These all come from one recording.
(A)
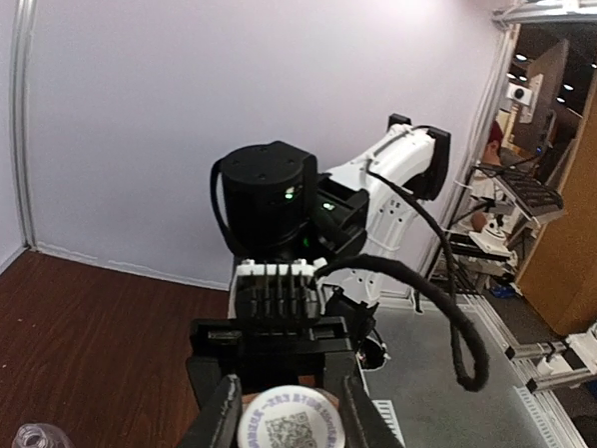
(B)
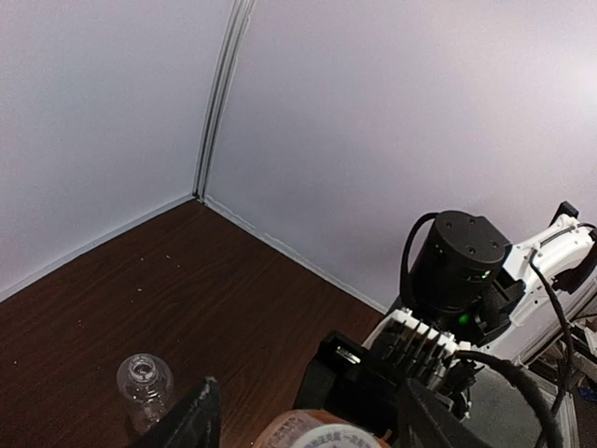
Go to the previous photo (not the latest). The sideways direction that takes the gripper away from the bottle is right.
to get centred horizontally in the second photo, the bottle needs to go right.
